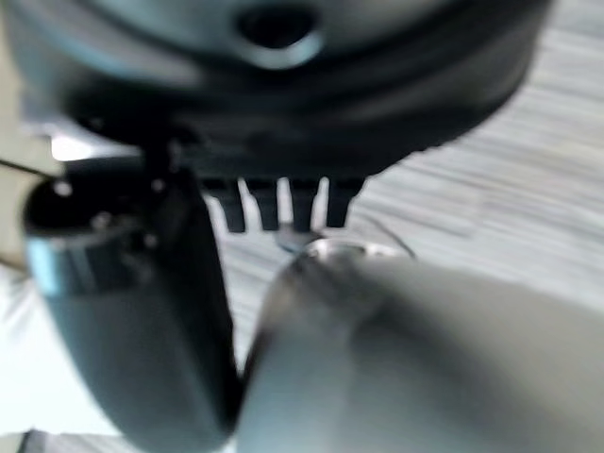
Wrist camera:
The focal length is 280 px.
What's the camera's distance to the surface at (x=567, y=321), in m? Tell me briefly. From where the picture was taken, the surface at (x=567, y=321) is about 0.129 m away.
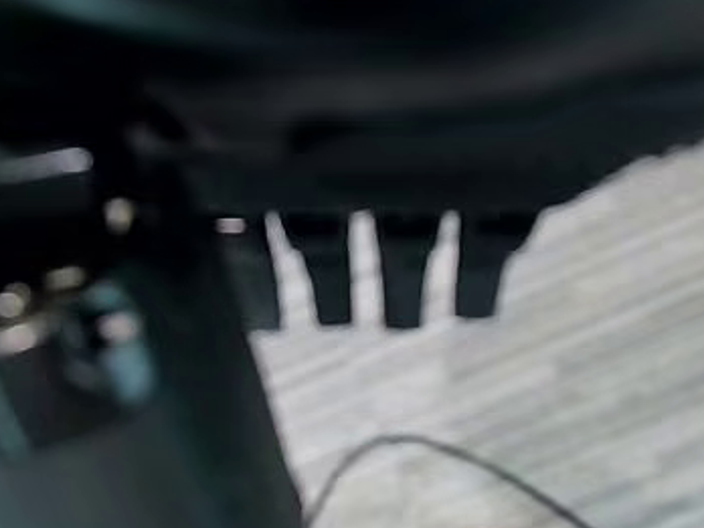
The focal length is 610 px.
What's the camera's distance to the surface at (x=696, y=510), in m? Tell me briefly. From where the picture was taken, the surface at (x=696, y=510) is about 0.572 m away.
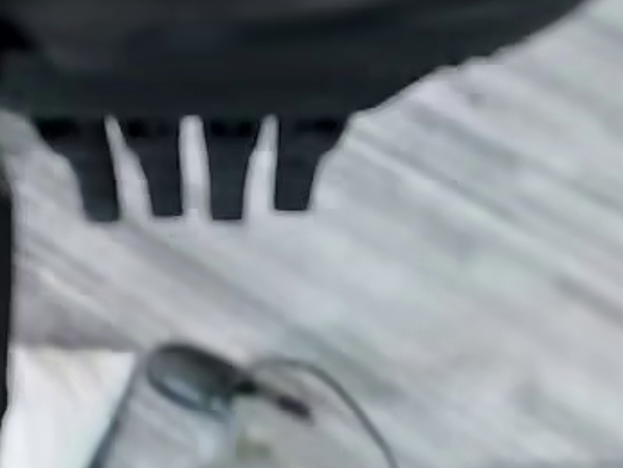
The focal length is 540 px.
What's the camera's distance to the surface at (x=416, y=234), in m? Tell me briefly. From where the picture was taken, the surface at (x=416, y=234) is about 0.655 m away.
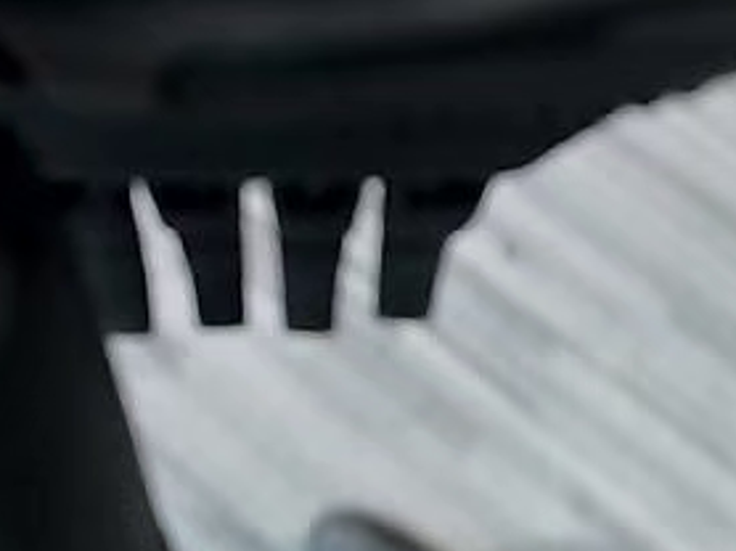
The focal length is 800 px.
What's the camera's distance to the surface at (x=615, y=56), in m? Tell me briefly. From where the picture was taken, the surface at (x=615, y=56) is about 0.065 m away.
